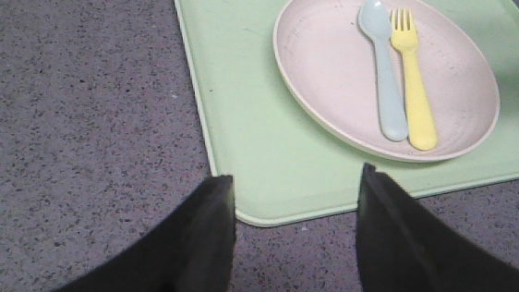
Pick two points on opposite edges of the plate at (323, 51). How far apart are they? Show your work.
Real size ≈ 19.7 cm
Edge pixels: (277, 18), (494, 126)
Size in pixels = √((494 - 277)² + (126 - 18)²) = 242 px
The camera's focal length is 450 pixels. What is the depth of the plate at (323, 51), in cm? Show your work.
Distance = focal length · real size / size in pixels = 450 · 19.7 / 242 = 36.6 cm
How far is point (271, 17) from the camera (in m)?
0.42
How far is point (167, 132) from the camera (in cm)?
31.8
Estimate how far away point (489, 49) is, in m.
0.48
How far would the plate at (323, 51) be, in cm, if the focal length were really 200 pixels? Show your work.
Distance = focal length · real size / size in pixels = 200 · 19.7 / 242 = 16.3 cm
